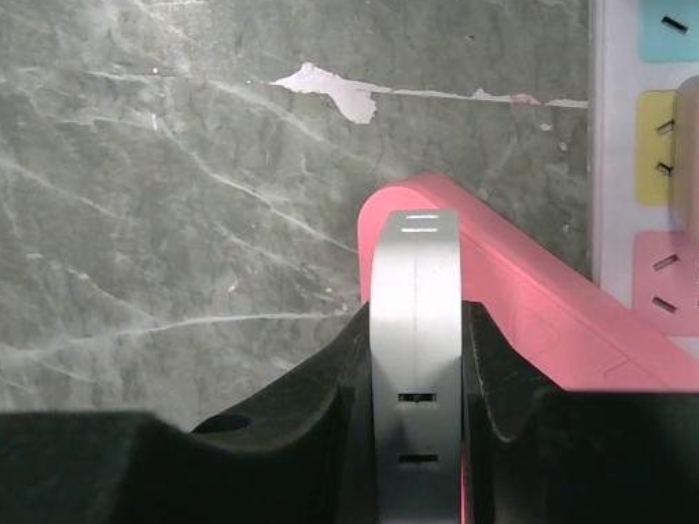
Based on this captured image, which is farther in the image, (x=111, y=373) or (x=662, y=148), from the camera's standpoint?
(x=111, y=373)

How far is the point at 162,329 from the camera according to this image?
8.75 inches

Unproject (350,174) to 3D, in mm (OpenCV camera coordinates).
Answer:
(1, -30, 205)

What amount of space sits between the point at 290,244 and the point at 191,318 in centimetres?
4.4

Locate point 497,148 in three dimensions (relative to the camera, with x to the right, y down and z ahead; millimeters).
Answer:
(51, -39, 199)

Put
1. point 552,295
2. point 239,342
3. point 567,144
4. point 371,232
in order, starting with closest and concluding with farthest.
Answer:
point 552,295 < point 371,232 < point 567,144 < point 239,342

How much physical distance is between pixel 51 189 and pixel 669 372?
202mm

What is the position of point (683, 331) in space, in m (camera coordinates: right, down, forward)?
(0.107, 0.023, 0.177)

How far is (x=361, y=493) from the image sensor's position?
10.8 centimetres

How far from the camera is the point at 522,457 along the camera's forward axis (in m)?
0.042

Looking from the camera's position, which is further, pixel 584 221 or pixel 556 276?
pixel 584 221

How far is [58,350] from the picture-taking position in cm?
22.7

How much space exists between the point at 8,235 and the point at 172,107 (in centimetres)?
7.0

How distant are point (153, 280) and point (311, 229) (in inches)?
2.24

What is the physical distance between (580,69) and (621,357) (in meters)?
0.099

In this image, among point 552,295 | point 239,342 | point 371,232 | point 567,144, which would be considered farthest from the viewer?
point 239,342

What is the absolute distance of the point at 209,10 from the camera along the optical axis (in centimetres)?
19.7

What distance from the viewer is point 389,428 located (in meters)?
0.108

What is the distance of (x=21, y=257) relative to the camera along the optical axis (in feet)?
0.722

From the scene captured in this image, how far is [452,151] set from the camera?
20.1 centimetres

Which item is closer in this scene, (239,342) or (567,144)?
(567,144)

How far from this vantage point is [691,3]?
0.515 ft

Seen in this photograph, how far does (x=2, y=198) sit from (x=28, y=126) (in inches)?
1.01
